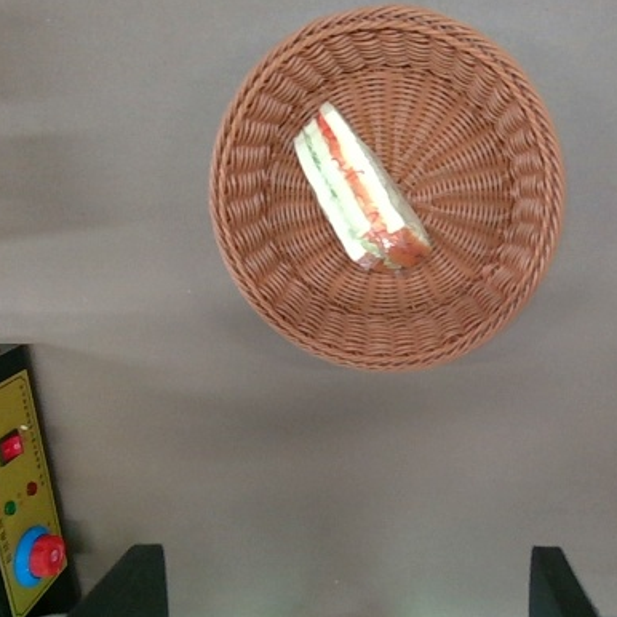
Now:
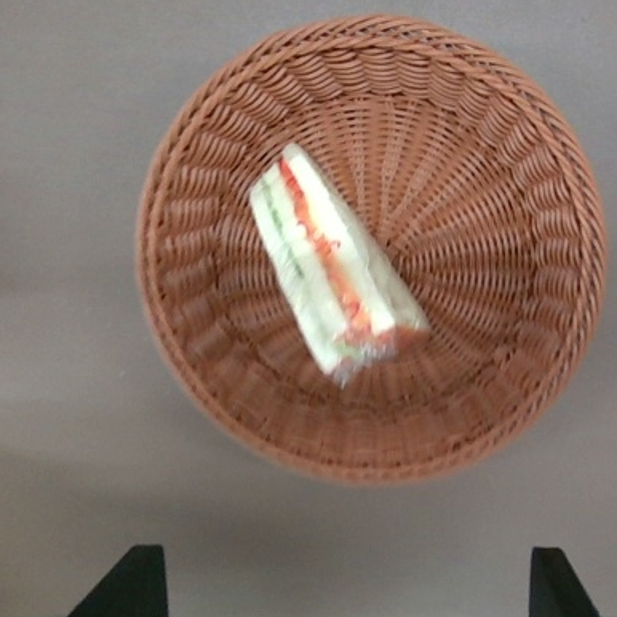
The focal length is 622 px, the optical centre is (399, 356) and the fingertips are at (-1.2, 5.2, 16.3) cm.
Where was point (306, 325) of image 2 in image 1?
[339, 229]
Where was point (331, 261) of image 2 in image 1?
[357, 184]
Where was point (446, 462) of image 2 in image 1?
[444, 352]
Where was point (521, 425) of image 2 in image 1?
[502, 322]
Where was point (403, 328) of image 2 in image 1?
[411, 233]
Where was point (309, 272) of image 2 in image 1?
[341, 193]
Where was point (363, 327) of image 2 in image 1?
[382, 228]
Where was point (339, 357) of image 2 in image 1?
[363, 251]
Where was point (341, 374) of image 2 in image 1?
[362, 283]
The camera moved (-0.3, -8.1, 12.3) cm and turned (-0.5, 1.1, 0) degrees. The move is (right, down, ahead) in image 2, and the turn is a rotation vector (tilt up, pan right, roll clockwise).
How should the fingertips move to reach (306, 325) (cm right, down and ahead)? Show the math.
Match in image 1: (339, 229)
Lens distortion: small
Without the rotation = (339, 229) rotated by (0.5, -1.1, 0) degrees = (327, 223)
Parallax in y = 223 - 325 = -102 px
Pixels from centre = 223 - 356 = -133 px
Depth = (focal length · move down - pixels from centre · move ahead) / parallax = (622 · (-8.1) - (-133) · 12.3) / (-102) = (-5038.2 - (-1635.9)) / (-102) = -3402.3 / (-102) = 33.4 cm
Right of the camera = (x - centre x) · depth / focal length = (306 - 399) · 33.4 / 622 = -5.0 cm
Down from the camera = (y - centre y) · depth / focal length = (325 - 356) · 33.4 / 622 = -1.7 cm
Offset = (right, down, depth) - fingertips = (-5.0, -1.7, 33.4) - (-1.2, 5.2, 16.3) = (-3.8, -6.9, 17.1) cm
If I closed now, would that point be between the fingertips? no
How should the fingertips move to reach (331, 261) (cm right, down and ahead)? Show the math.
Match in image 1: (357, 184)
Lens distortion: small
Without the rotation = (357, 184) rotated by (0.5, -1.1, 0) degrees = (345, 178)
Parallax in y = 178 - 261 = -83 px
Pixels from centre = 178 - 356 = -178 px
Depth = (focal length · move down - pixels from centre · move ahead) / parallax = (622 · (-8.1) - (-178) · 12.3) / (-83) = (-5038.2 - (-2189.4)) / (-83) = -2848.8 / (-83) = 34.3 cm
Right of the camera = (x - centre x) · depth / focal length = (331 - 399) · 34.3 / 622 = -3.7 cm
Down from the camera = (y - centre y) · depth / focal length = (261 - 356) · 34.3 / 622 = -5.2 cm
Offset = (right, down, depth) - fingertips = (-3.7, -5.2, 34.3) - (-1.2, 5.2, 16.3) = (-2.5, -10.4, 18.0) cm
If I closed now, would that point be between the fingertips? no
